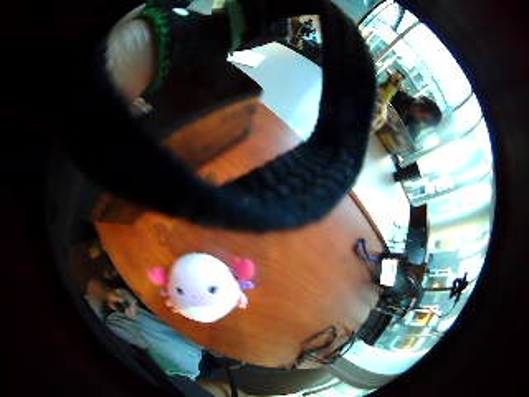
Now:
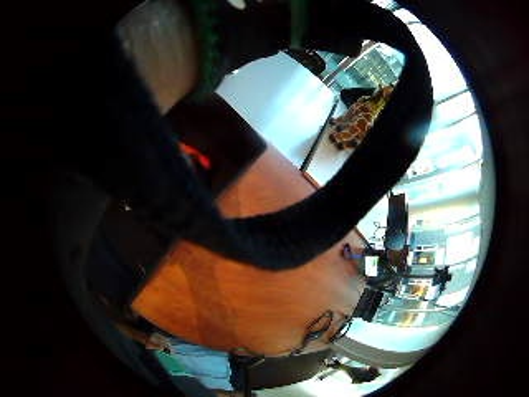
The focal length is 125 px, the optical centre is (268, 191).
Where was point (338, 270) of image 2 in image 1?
[350, 272]
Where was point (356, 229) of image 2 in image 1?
[373, 224]
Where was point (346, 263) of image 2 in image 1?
[360, 265]
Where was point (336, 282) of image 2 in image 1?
[345, 285]
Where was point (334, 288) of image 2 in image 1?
[342, 293]
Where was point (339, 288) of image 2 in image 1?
[348, 295]
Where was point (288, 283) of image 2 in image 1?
[281, 268]
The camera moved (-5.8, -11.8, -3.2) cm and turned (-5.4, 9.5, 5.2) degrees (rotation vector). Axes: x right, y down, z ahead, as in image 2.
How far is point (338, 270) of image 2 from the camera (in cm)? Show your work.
Same point in image 1: (350, 272)
Lens distortion: too large to triangulate
Depth by eye ≈ 40.1 cm
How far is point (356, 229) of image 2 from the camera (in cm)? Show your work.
Same point in image 1: (373, 224)
Lens distortion: too large to triangulate
Depth by eye ≈ 47.6 cm
